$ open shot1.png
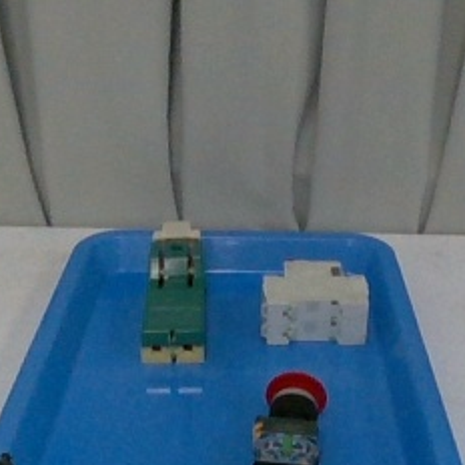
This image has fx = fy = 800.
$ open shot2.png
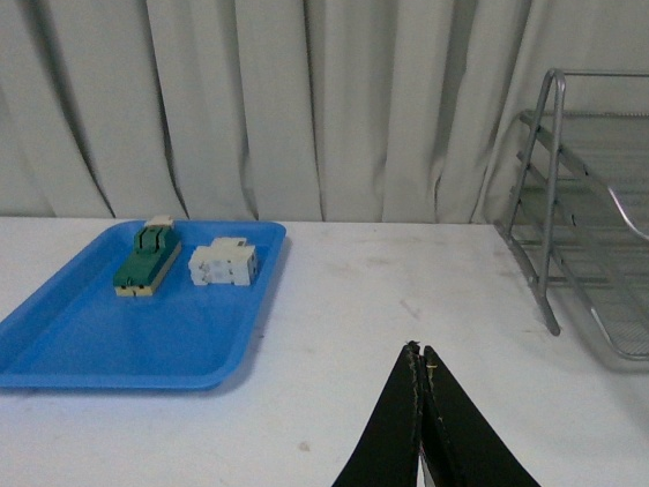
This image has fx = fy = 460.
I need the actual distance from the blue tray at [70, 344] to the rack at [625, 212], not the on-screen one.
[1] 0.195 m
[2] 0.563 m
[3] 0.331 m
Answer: 2
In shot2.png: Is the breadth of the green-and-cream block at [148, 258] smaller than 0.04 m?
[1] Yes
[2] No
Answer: 2
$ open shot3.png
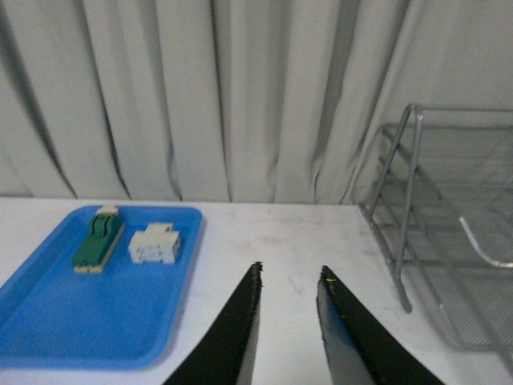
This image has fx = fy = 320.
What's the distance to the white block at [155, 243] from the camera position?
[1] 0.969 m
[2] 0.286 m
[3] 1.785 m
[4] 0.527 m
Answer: 4
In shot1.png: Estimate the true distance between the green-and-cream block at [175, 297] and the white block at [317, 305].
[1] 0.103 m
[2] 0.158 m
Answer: 1
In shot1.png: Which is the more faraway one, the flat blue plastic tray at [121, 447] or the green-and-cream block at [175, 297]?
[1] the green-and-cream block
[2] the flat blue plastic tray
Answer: 1
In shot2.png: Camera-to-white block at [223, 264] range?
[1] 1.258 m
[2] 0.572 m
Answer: 2
